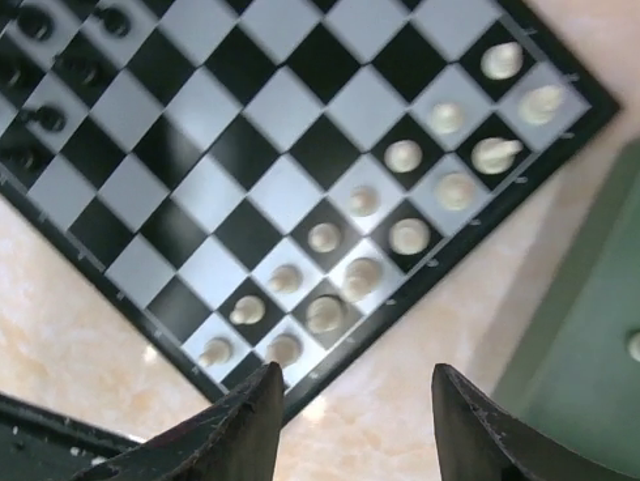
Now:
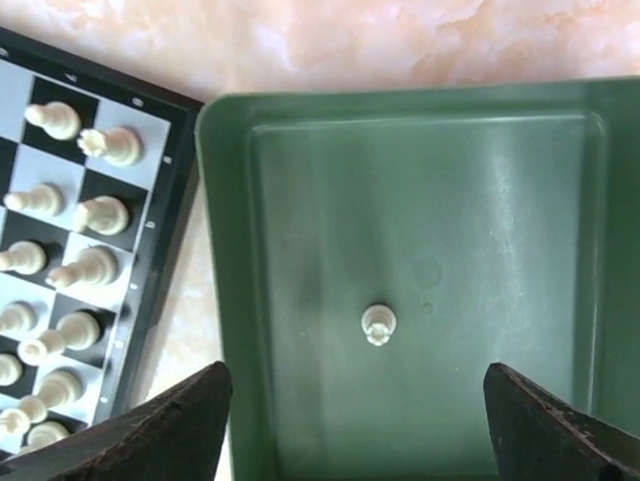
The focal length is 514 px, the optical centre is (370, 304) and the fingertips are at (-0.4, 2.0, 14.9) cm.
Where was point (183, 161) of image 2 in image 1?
[577, 142]
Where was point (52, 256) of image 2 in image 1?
[424, 166]
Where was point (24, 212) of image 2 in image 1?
[420, 119]
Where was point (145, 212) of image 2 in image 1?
[522, 168]
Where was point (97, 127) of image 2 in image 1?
[525, 81]
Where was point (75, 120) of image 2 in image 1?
[517, 69]
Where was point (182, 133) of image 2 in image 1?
[592, 120]
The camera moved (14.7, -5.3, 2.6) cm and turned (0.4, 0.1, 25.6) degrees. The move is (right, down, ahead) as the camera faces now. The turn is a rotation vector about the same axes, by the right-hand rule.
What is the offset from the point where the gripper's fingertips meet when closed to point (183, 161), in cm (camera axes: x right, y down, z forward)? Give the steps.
In image 1: (577, 142)
Lens distortion: small
Corrected for the turn = (577, 142) rotated by (-0.4, -0.1, -25.6) degrees = (486, 73)
Shift in x = 486 − 183 = 303 px
Pixels from centre = 486 − 370 = 116 px
Depth = (focal length × move right − pixels from centre × move ahead) ÷ shift = (514 × 14.7 − 116 × 2.6) ÷ 303 = (7555.8 − 301.6) ÷ 303 = 7254.2 ÷ 303 = 23.9 cm
Right of the camera = (x − centre x) × depth ÷ focal length = (183 − 370) × 23.9 ÷ 514 = -8.7 cm
Down from the camera = (y − centre y) × depth ÷ focal length = (161 − 304) × 23.9 ÷ 514 = -6.6 cm
Offset = (right, down, depth) − fingertips = (-8.7, -6.6, 23.9) − (-0.4, 2.0, 14.9) = (-8.3, -8.6, 9.0) cm
Would closing now pinch that exact spot? no
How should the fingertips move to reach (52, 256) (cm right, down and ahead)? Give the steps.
In image 1: (424, 166)
Lens distortion: small
Corrected for the turn = (424, 166) rotated by (-0.4, -0.1, -25.6) degrees = (359, 160)
Shift in x = 359 − 52 = 307 px
Pixels from centre = 359 − 370 = -11 px
Depth = (focal length × move right − pixels from centre × move ahead) ÷ shift = (514 × 14.7 − (-11) × 2.6) ÷ 307 = (7555.8 − (-28.6)) ÷ 307 = 7584.4 ÷ 307 = 24.7 cm
Right of the camera ≈ -15.5 cm
Down from the camera ≈ -2.3 cm
Offset = (right, down, depth) − fingertips = (-15.5, -2.3, 24.7) − (-0.4, 2.0, 14.9) = (-15.1, -4.3, 9.8) cm
Would closing now pinch that exact spot? no
